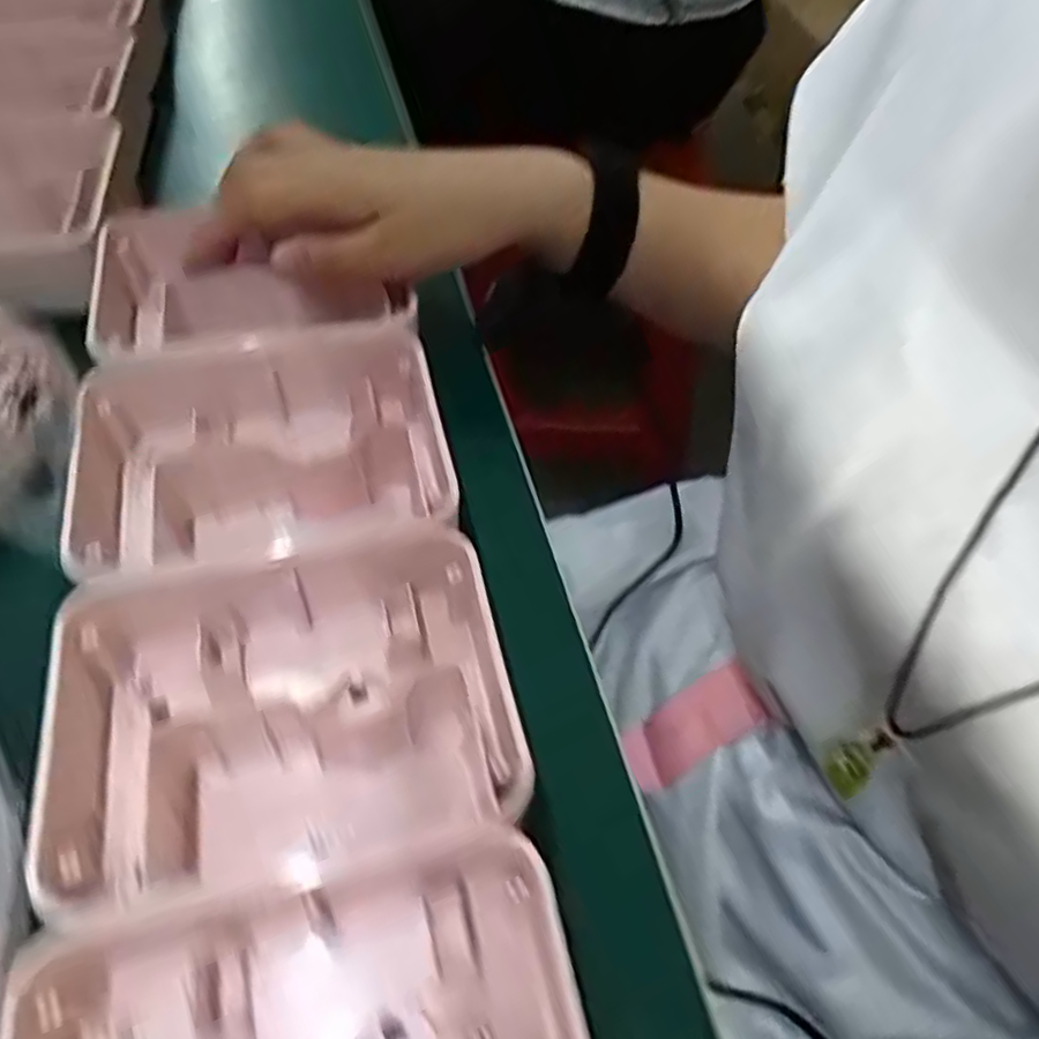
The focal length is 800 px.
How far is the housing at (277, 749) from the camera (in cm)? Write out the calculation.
Edge pixels: (31, 799), (514, 698)
Actual size ≈ 14.9 cm
Size in the image = √((514 − 31)² + (799 − 698)²) = 493 px
Distance = focal length × actual size / size in the image = 800 × 14.9 / 493 = 24.2 cm
